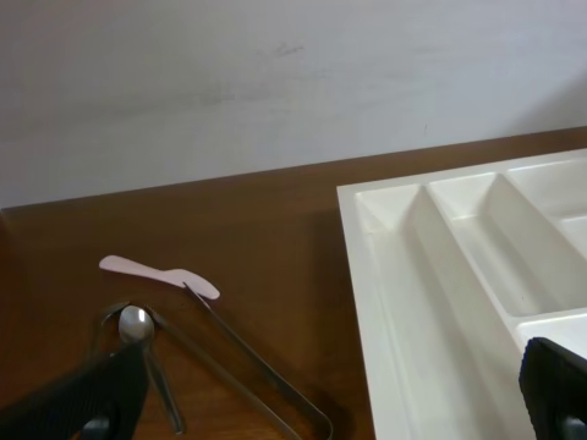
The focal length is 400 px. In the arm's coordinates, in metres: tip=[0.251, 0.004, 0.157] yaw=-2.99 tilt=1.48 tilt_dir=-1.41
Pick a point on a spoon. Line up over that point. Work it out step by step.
Spoon: pixel (135, 322)
Going straight down, the gripper lands: below the image
Gap right in the image: about -0.197 m
Gap up in the image: about 0.184 m
Image right, in the arm's axes = (cos(yaw), sin(yaw)) = (cos(-2.99), sin(-2.99)) = (-0.989, -0.151)
Image up, in the arm's axes = (-sin(yaw), cos(yaw)) = (0.151, -0.989)
Move = gap right * image right + gap up * image up = -0.197 * (-0.989, -0.151) + 0.184 * (0.151, -0.989) = (0.223, -0.152) m
Target = tip + move = (0.251, 0.004) + (0.223, -0.152) = (0.474, -0.148) m
Distance to move = sqrt(0.223^2 + (-0.152)^2) = 0.270 m
Already lined up (within 0.02 m)? 0.270 >= 0.02, so no
